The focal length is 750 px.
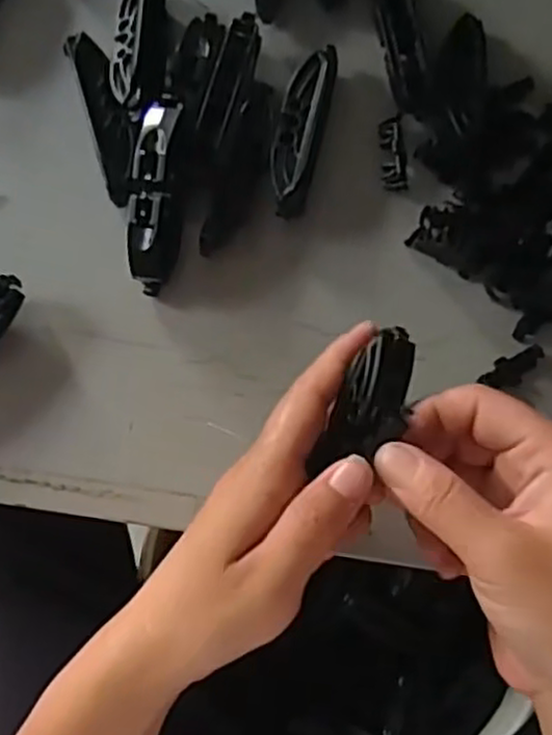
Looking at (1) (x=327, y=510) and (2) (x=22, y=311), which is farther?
(2) (x=22, y=311)

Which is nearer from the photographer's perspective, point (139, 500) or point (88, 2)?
point (139, 500)

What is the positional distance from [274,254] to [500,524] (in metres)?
0.167

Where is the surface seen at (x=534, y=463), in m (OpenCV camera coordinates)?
(0.088, 0.033, 0.254)

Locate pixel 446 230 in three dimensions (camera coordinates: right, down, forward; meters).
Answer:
(0.077, -0.061, 0.349)

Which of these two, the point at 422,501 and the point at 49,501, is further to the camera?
the point at 49,501

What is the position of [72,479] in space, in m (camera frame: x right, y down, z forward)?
(-0.090, 0.050, 0.330)

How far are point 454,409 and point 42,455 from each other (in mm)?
182

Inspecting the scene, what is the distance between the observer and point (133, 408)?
13.26 inches

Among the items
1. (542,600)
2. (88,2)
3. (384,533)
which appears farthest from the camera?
(88,2)

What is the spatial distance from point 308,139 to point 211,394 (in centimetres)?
12.1

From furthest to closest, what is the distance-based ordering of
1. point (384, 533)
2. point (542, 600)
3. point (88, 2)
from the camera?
1. point (88, 2)
2. point (384, 533)
3. point (542, 600)

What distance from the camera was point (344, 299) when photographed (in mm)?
346

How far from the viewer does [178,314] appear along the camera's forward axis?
344mm

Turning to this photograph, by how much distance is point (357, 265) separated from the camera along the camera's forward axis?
349 millimetres

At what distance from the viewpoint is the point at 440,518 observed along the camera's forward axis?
246mm

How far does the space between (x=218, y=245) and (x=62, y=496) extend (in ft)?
0.432

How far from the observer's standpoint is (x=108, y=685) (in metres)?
0.255

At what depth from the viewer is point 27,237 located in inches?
13.84

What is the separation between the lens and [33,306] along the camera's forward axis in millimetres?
345

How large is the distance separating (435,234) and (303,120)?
7.8cm

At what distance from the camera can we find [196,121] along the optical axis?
13.72 inches

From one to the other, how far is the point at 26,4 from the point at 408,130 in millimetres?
190
